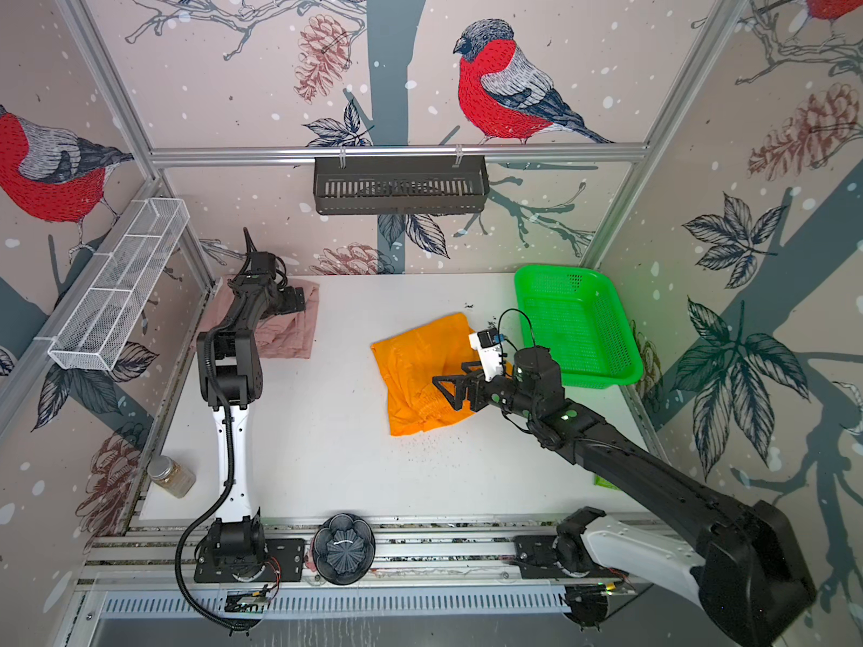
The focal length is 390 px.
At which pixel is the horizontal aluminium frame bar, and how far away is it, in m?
(162, 155), 0.929 m
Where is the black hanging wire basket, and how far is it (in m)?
(355, 188), 1.076 m
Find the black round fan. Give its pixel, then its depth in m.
(344, 544), 0.752 m
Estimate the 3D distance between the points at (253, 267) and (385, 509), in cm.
60.2
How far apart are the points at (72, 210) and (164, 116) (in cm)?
30.9
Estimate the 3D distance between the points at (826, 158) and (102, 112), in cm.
127.0
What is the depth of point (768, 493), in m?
0.67
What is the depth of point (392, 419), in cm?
91.5
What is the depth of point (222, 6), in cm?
75.0
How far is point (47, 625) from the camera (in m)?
0.69
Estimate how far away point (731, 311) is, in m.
0.72
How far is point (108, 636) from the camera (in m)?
0.70
